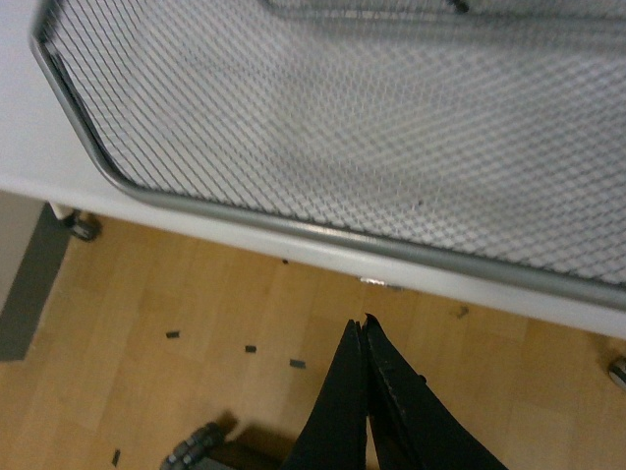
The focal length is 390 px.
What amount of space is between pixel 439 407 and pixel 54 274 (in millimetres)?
1228

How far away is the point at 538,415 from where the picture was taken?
78.4 centimetres

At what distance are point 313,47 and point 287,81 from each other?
0.089 feet

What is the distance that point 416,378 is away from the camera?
0.077 meters

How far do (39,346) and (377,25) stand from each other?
4.063 ft

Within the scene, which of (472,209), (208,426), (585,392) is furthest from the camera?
(208,426)

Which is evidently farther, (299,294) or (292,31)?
(299,294)

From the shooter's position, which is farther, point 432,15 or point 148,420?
point 148,420

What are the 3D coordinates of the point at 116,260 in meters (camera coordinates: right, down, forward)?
(-0.542, 0.069, 1.074)

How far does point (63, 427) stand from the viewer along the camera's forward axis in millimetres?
1015

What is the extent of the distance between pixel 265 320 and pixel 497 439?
563 mm

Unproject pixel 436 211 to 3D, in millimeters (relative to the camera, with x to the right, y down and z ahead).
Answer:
(66, -12, 207)

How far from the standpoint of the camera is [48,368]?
1057 mm

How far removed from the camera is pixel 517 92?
20.8 centimetres

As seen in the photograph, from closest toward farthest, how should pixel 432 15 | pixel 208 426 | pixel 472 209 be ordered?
pixel 472 209, pixel 432 15, pixel 208 426

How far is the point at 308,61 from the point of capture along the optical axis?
24.6 cm

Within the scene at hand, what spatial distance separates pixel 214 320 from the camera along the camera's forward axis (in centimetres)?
98.3

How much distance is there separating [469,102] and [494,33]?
4.3 cm

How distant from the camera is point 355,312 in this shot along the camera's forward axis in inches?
35.56

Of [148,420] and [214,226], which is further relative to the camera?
[148,420]

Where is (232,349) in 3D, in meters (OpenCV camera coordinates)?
(-0.199, 0.282, 0.959)

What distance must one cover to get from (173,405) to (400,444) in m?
1.039

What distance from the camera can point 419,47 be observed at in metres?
0.229
